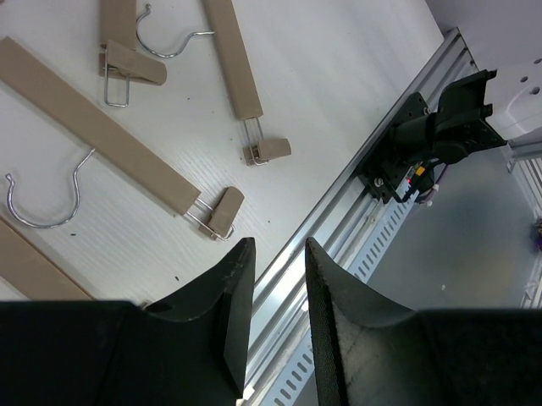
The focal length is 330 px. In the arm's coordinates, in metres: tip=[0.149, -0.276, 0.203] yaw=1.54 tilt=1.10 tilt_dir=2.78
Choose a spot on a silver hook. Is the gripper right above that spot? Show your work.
Silver hook: pixel (15, 215)
Going straight down, the gripper lands at: (169, 247)
Gap right in the picture: about -0.117 m
Gap up in the picture: about 0.022 m
Picture right, in the arm's axes = (cos(yaw), sin(yaw)) = (cos(1.54), sin(1.54)) = (0.031, 1.000)
Picture up, in the arm's axes = (-sin(yaw), cos(yaw)) = (-1.000, 0.031)
Move = gap right * picture right + gap up * picture up = -0.117 * (0.031, 1.000) + 0.022 * (-1.000, 0.031) = (-0.026, -0.116) m
Target = tip + move = (0.149, -0.276) + (-0.026, -0.116) = (0.123, -0.392) m
Distance to move = sqrt((-0.026)^2 + (-0.116)^2) = 0.119 m
Lined up (within 0.02 m)? 0.119 >= 0.02, so no
